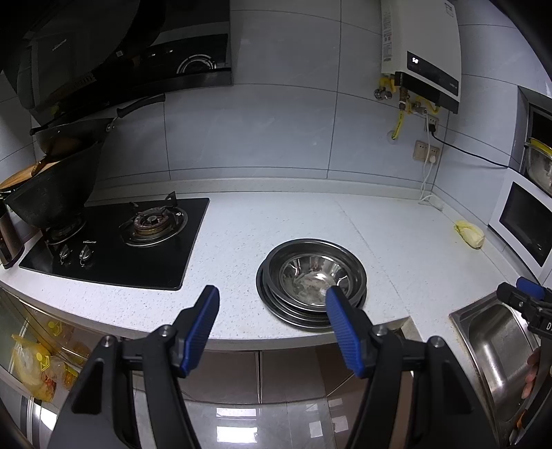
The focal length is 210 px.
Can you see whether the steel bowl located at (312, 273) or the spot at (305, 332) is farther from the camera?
the steel bowl located at (312, 273)
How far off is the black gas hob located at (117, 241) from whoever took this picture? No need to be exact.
46 cm
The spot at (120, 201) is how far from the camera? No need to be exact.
66 cm
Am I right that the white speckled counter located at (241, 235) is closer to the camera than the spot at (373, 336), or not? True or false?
false
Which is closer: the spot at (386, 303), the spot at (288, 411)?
the spot at (386, 303)
